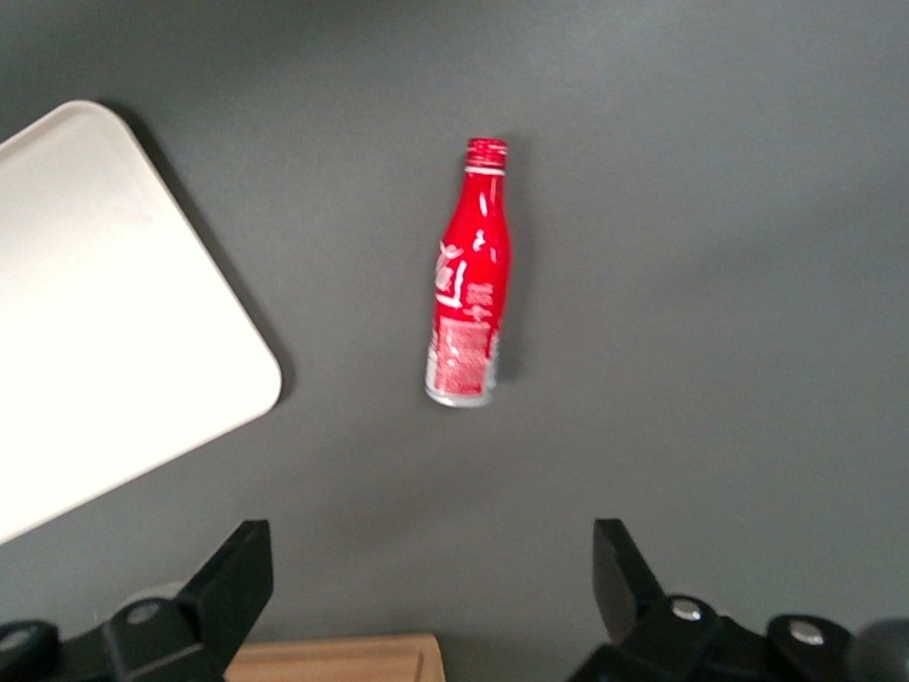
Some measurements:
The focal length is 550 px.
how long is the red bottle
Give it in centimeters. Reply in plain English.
It comes to about 18.6 cm.
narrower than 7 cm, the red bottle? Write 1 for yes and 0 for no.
1
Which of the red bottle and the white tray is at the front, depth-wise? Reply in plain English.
Going with the red bottle.
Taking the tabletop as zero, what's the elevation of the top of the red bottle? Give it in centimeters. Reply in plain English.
Its top is 4.8 cm up.
